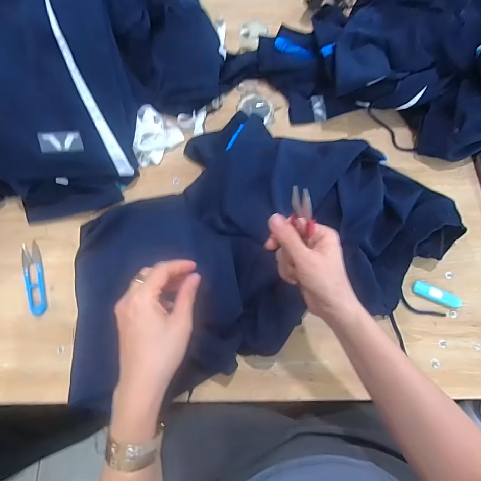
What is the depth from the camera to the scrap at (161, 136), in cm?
55.7
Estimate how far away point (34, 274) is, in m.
0.497
